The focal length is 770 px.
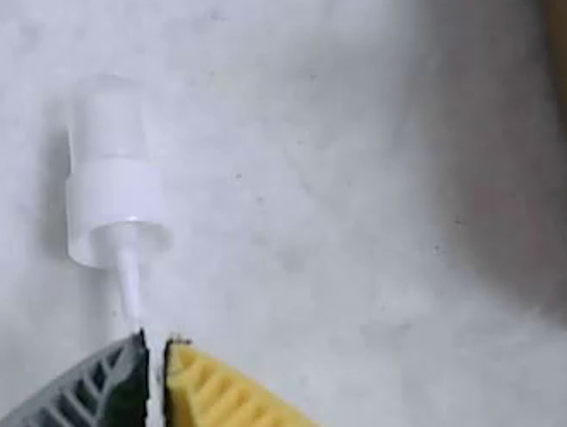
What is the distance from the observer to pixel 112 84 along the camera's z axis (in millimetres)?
192

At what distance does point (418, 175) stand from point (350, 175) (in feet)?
0.053

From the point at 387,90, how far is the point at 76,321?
0.095 metres

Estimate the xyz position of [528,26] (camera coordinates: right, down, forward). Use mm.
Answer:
(63, -48, 208)

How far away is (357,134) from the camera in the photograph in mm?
192

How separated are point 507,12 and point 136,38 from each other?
9.7 centimetres

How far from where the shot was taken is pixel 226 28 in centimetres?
20.2

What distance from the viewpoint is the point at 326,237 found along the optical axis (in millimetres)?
181

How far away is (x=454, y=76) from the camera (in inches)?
7.91

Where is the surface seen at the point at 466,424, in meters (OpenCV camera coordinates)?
(0.038, 0.044, 0.166)

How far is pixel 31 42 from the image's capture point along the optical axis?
0.645ft

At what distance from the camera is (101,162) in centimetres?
16.7

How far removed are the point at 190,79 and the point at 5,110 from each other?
1.86 inches

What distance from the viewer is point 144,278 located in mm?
173

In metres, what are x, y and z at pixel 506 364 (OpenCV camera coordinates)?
(0.047, 0.032, 0.172)

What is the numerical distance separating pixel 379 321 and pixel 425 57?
7.2 centimetres

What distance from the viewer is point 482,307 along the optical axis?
0.177m

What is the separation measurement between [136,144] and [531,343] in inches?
3.84
